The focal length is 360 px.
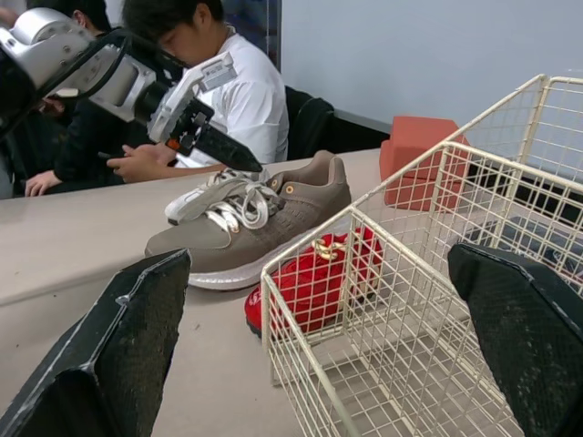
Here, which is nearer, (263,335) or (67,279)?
(263,335)

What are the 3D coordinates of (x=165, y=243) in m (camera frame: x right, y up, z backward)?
(-0.122, -0.021, -0.346)

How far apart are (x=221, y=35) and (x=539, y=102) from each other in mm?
820

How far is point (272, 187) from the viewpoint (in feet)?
1.295

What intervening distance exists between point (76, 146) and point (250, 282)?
874 millimetres

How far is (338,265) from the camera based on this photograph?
312 mm

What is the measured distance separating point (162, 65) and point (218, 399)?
1.019 ft

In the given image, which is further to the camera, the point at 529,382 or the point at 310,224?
the point at 310,224

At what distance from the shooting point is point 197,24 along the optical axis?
84.0cm

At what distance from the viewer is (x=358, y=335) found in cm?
29.8

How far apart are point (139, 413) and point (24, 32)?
0.329 metres

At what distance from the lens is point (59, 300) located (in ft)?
1.147

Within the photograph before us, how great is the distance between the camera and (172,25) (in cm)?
81.9

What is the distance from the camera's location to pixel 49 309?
13.30 inches

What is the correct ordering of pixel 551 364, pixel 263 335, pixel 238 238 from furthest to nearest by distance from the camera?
pixel 238 238 > pixel 263 335 > pixel 551 364

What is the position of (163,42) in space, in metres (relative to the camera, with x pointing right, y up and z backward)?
(-0.300, 0.425, -0.836)

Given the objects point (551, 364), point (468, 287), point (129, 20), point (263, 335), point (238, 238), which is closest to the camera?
point (551, 364)

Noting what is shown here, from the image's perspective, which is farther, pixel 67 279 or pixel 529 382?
pixel 67 279

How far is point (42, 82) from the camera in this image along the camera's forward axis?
0.943 ft

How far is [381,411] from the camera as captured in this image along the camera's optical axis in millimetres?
243

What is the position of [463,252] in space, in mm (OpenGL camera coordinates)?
(45, -8, -93)

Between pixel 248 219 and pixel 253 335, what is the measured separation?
111mm

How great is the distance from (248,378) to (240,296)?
0.097 meters
